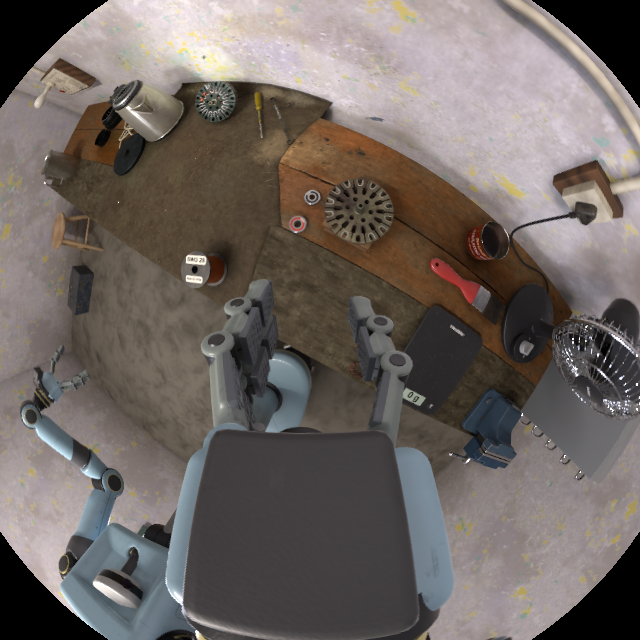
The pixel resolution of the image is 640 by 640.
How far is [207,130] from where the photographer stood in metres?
0.40

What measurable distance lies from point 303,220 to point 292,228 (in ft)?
0.09

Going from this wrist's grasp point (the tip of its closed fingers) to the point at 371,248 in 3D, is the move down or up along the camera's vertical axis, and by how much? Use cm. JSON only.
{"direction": "up", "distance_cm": 13.8}

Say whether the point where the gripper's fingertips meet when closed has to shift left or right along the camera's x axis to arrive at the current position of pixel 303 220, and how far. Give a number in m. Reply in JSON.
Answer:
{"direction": "left", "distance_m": 0.027}

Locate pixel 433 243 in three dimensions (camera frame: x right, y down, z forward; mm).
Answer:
(234, -158, 420)

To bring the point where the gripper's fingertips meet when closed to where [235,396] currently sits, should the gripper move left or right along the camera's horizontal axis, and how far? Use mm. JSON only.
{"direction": "left", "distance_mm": 22}

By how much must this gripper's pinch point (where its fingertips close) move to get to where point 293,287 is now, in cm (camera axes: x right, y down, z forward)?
(-4.8, -6.3, 31.6)

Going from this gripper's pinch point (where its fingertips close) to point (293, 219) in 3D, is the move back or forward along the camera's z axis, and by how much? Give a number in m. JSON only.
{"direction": "forward", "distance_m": 0.279}

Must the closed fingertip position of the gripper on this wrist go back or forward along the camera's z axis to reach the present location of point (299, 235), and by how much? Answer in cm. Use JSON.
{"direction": "forward", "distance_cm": 29.6}

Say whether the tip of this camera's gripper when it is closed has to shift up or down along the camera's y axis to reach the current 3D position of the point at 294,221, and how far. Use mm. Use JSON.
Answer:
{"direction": "up", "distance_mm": 191}

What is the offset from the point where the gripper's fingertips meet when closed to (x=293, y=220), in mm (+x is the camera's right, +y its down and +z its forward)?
(-47, -193, 279)

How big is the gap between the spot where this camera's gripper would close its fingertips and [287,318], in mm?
335

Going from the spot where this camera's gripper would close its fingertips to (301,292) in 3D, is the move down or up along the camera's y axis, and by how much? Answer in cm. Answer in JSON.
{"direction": "up", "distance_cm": 5.3}

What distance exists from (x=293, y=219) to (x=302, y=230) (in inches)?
1.17

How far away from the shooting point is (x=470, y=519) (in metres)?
0.84

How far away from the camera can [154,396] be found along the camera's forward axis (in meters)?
1.49

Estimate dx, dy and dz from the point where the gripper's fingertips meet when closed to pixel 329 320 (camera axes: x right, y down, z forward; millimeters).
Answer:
(25, 4, 323)

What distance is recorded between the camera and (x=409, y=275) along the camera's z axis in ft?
1.44

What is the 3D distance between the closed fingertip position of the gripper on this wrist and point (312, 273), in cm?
32.0
